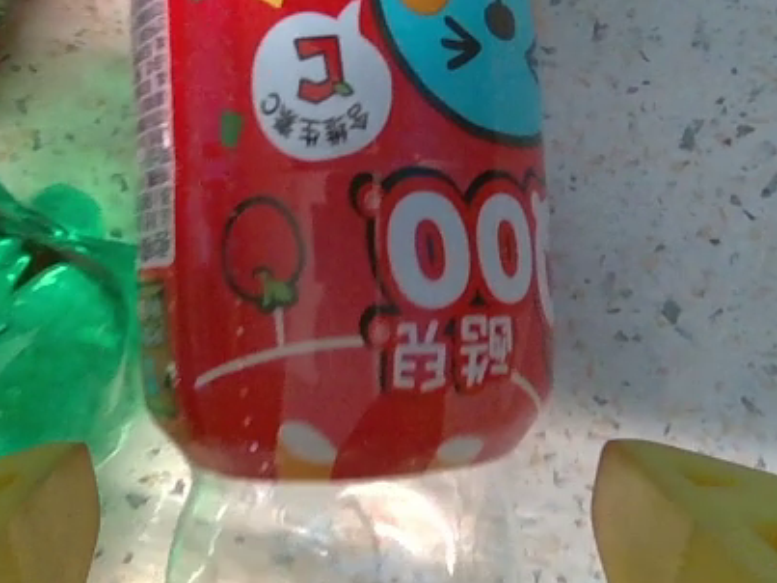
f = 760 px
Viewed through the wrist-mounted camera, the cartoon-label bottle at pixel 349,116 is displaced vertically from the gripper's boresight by 4 cm up.
